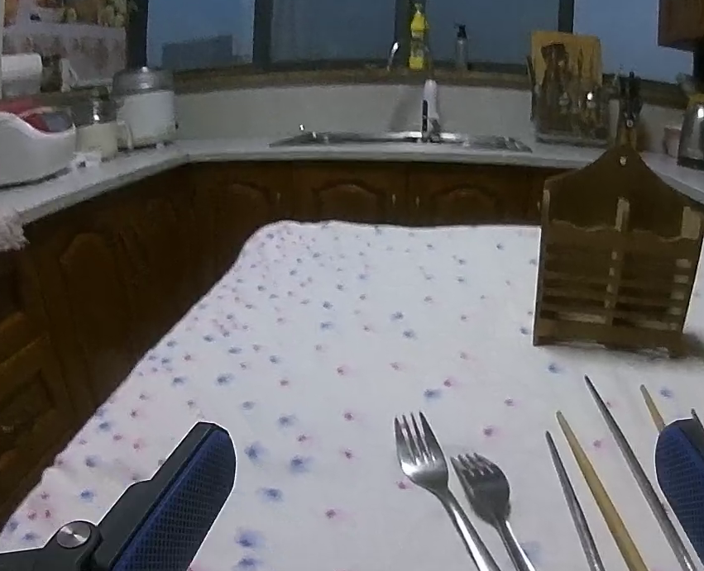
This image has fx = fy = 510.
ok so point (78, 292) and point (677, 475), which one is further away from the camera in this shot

point (78, 292)

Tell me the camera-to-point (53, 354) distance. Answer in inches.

39.5

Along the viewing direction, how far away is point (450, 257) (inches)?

26.4

